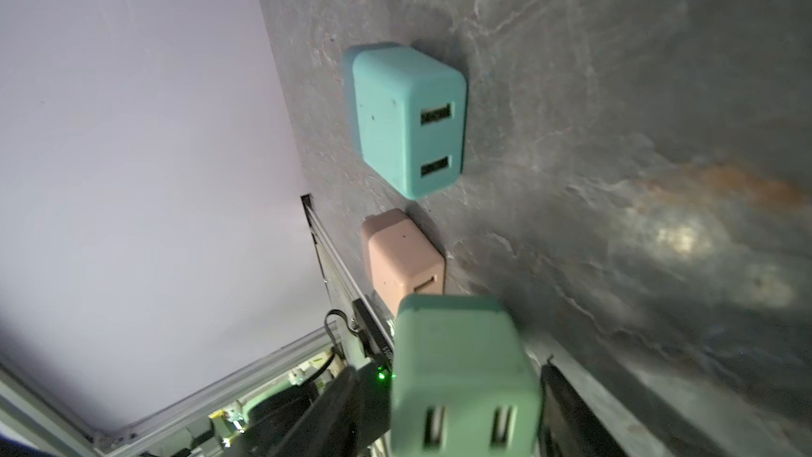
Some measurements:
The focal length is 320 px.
<question>How should the TCP move vertically in its camera image, up or down, to point straight at the green plug near 464,386?</question>
<answer>Seen from the hand camera, aiming at the green plug near 464,386 calls for a shift up.</answer>
<question>Give me the range from the camera to the green plug near 464,386. Use cm.</question>
<answer>In camera coordinates, the green plug near 464,386 has a depth of 8.3 cm.</answer>
<question>Sideways move to line up with the green plug near 464,386, please. Use cm.</question>
<answer>I need to move sideways to line up with the green plug near 464,386, and the move is 0.5 cm right.</answer>
